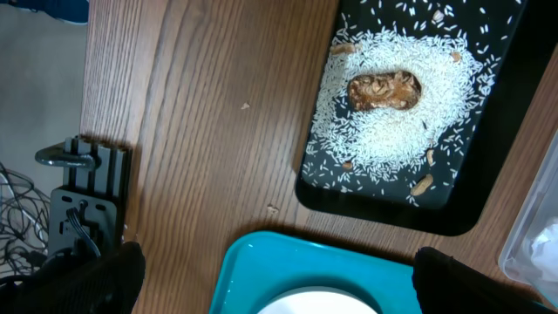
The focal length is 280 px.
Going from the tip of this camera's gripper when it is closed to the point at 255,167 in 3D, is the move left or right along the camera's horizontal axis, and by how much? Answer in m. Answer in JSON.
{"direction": "left", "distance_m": 0.025}

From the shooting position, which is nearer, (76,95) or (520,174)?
(520,174)

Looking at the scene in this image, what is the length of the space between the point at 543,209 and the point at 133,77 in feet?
1.500

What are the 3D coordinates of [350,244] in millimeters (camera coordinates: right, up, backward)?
(83, -102, -333)

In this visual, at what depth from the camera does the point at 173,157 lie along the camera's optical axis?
30.8 centimetres

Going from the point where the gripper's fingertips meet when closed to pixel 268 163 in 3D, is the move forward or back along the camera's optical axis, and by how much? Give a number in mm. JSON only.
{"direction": "forward", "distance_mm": 213}

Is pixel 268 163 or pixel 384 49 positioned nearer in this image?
pixel 384 49

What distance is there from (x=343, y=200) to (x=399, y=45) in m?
0.165

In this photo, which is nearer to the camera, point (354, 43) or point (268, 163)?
point (354, 43)

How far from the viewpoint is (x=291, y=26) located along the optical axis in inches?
10.70

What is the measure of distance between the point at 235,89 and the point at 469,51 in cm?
23.2

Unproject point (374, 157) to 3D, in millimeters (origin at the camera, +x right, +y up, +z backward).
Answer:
(101, 0, -301)

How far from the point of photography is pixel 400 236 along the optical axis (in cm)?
32.9

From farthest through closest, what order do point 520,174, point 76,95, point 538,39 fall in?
1. point 76,95
2. point 520,174
3. point 538,39

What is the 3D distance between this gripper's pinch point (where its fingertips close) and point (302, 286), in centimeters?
28.2

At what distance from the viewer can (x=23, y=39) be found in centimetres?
110.0

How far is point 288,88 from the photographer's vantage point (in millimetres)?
287

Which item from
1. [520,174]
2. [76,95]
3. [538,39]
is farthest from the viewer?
[76,95]

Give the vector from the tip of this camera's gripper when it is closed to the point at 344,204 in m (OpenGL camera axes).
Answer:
(0.071, -0.016, -0.207)

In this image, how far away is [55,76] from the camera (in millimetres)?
1133

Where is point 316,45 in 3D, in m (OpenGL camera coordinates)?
(0.036, 0.109, -0.276)

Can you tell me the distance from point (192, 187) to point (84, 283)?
255mm

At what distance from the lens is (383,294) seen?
348 millimetres

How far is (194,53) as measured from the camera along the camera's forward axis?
0.280 m

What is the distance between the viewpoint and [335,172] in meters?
0.307

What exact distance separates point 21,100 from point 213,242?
1.337m

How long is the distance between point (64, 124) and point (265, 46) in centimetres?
127.6
